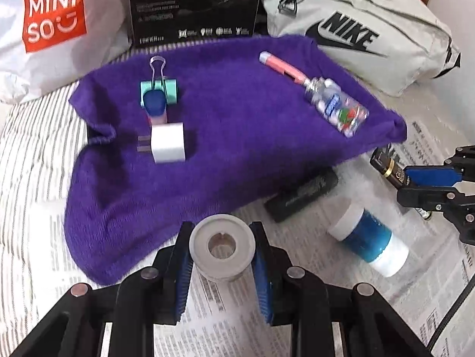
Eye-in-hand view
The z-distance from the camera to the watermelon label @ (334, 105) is 24.1 centimeters.
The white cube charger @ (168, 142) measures 2.8 centimeters across.
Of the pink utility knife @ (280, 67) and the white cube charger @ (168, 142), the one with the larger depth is the pink utility knife.
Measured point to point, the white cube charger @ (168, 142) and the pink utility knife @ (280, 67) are 20.8 centimeters apart.
